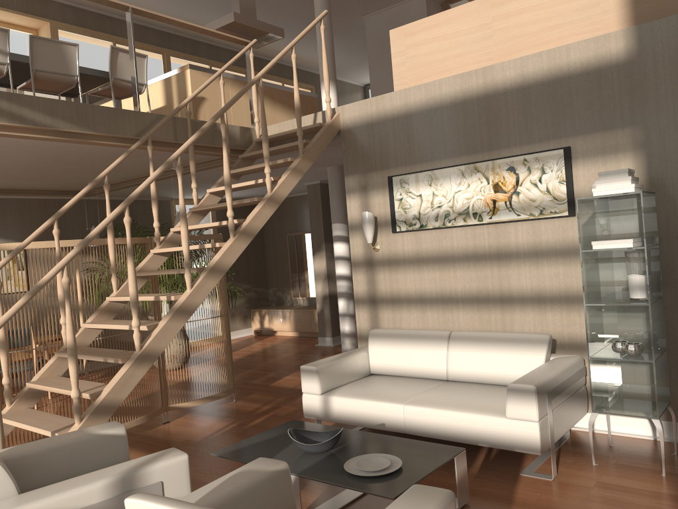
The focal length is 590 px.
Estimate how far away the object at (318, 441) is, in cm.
326.8
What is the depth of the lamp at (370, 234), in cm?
512.5
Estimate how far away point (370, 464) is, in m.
2.950
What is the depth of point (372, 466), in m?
2.950
